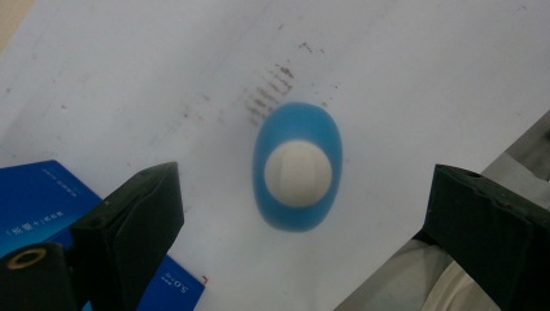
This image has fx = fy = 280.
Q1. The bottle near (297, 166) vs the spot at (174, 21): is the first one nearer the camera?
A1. Yes

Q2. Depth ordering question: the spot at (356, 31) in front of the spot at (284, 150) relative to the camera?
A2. No

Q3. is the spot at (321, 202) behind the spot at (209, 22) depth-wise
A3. No

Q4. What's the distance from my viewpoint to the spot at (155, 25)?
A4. About 30.9cm

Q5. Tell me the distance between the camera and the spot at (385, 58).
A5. About 30.1cm

